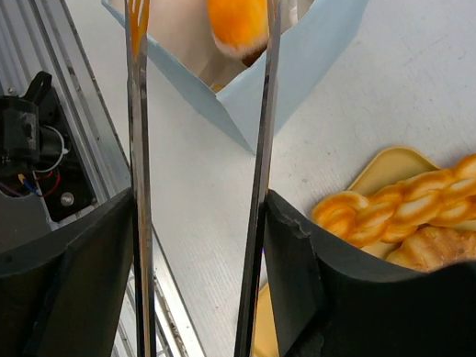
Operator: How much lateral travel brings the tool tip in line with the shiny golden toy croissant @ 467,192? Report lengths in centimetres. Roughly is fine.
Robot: The arm's lateral step to align the jaws with the shiny golden toy croissant @ 467,192 is 27 centimetres to the right.
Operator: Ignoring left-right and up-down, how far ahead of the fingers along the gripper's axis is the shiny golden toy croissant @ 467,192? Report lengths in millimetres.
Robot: For the fingertips to be even with the shiny golden toy croissant @ 467,192, the arm must advance 127 millimetres.
